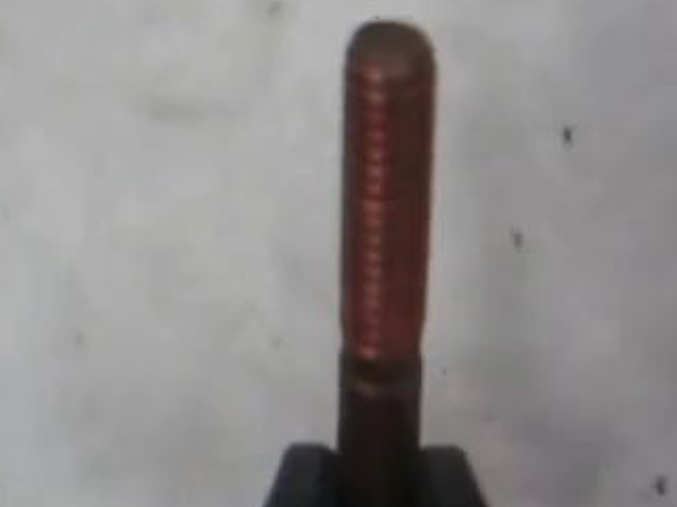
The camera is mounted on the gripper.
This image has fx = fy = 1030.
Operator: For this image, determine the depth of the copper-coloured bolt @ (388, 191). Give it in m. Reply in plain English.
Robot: Measured from the camera, the copper-coloured bolt @ (388, 191) is 0.093 m away.
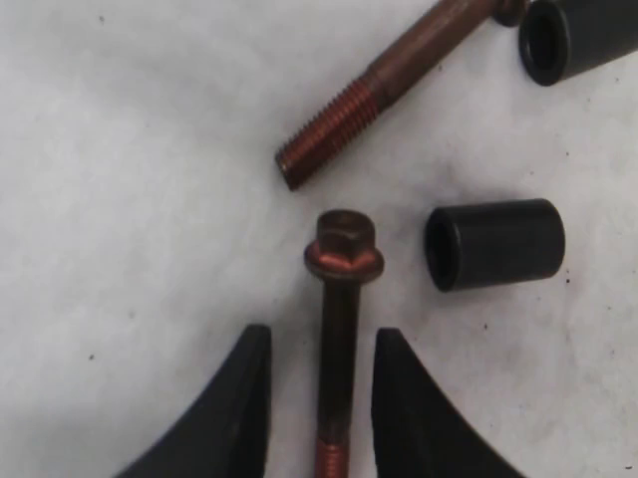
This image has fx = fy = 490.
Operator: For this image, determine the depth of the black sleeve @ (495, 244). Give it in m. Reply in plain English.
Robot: Measured from the camera, the black sleeve @ (495, 244) is 0.110 m away.
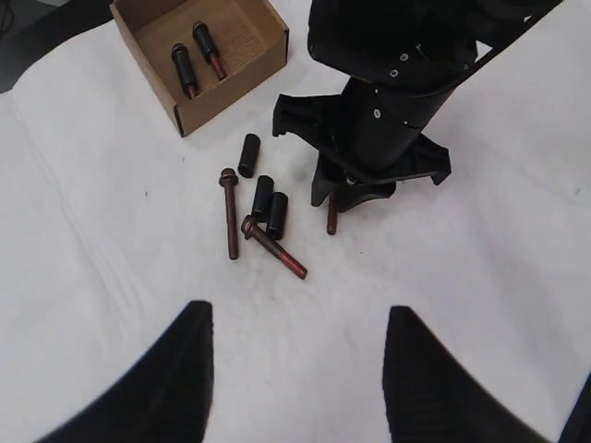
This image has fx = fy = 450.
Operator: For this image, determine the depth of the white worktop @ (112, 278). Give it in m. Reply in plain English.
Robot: Measured from the camera, the white worktop @ (112, 278) is 0.368 m away.
